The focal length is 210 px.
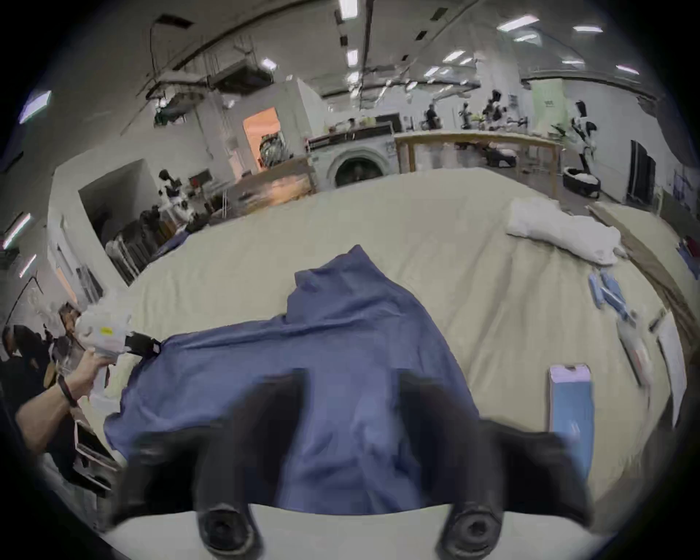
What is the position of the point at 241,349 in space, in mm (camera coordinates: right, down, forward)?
(-173, 111, 289)

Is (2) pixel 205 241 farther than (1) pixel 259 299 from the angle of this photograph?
Yes

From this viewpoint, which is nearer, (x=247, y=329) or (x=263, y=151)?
(x=247, y=329)

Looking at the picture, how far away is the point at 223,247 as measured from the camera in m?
0.674

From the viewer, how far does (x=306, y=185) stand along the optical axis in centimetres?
175.2

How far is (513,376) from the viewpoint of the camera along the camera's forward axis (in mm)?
173

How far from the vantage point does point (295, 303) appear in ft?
1.114

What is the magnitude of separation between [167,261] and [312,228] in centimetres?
81.5

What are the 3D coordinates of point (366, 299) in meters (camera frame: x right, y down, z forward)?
(0.024, 0.029, 0.300)

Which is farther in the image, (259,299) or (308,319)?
(259,299)

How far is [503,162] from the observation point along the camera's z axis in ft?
8.988

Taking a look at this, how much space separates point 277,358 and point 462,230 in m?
0.437

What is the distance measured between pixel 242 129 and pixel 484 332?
288.22 inches

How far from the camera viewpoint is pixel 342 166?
4.373 ft

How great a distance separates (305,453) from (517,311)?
32.0cm

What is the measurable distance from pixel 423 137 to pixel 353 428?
159.0 cm

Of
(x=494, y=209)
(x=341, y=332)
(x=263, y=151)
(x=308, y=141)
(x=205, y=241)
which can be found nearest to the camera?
(x=341, y=332)

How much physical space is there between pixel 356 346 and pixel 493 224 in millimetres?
419

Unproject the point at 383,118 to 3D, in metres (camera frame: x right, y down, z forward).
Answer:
(1.171, -5.667, 5.770)

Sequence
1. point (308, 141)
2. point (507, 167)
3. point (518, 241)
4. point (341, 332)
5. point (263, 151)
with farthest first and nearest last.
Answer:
1. point (507, 167)
2. point (263, 151)
3. point (308, 141)
4. point (518, 241)
5. point (341, 332)

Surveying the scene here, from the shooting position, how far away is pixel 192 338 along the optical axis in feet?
1.052

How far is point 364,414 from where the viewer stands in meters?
0.185

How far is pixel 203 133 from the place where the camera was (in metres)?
4.045
